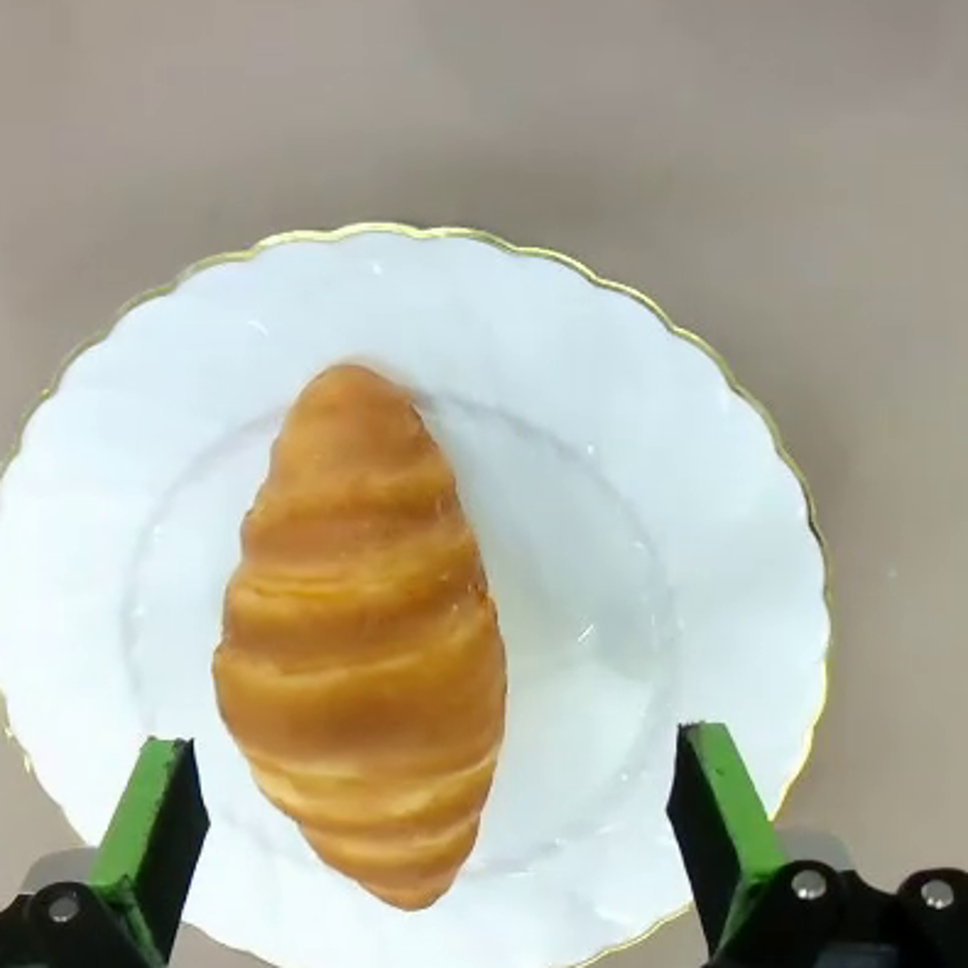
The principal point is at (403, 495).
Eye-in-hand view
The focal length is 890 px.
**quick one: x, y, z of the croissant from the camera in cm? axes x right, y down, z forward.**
(-0.9, 3.3, 18.4)

